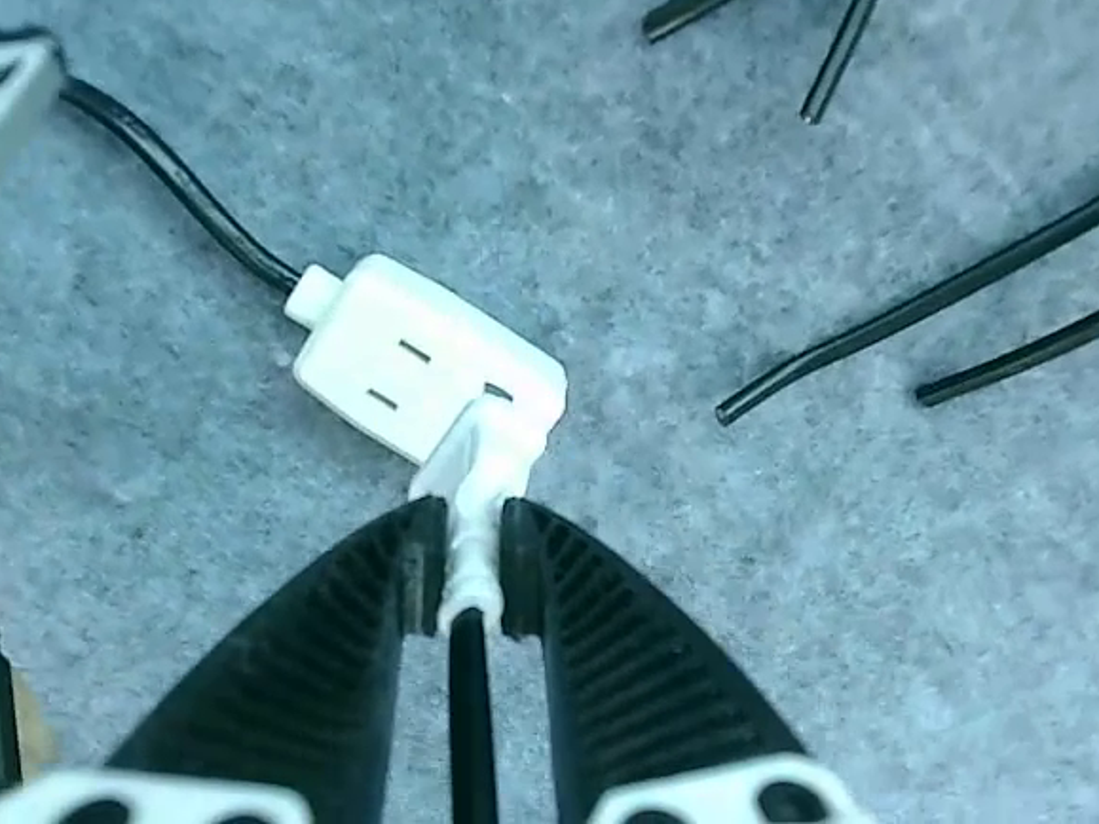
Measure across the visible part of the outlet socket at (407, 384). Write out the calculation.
Physical size ≈ 3.3 cm
Edges: (372, 439), (462, 300)
Size in pixels = √((462 - 372)² + (439 - 300)²) = 166 px
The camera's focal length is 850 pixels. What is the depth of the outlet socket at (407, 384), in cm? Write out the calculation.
Depth = focal length × physical size / size in pixels = 850 × 3.3 / 166 = 16.9 cm
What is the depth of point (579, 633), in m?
0.102
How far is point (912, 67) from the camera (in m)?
0.163
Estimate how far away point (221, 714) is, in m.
0.084
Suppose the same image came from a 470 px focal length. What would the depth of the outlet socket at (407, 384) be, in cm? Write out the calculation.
Depth = focal length × physical size / size in pixels = 470 × 3.3 / 166 = 9.3 cm
